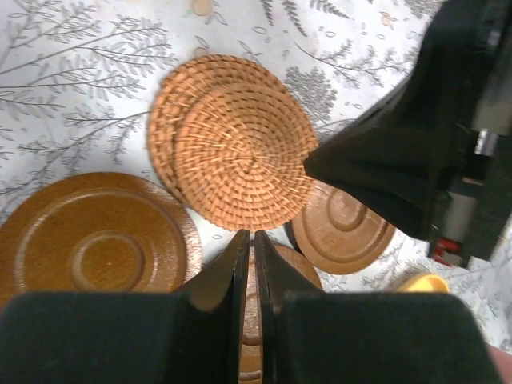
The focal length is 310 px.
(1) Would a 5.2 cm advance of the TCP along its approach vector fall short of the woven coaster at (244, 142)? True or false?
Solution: True
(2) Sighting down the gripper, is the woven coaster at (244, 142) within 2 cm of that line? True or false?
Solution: True
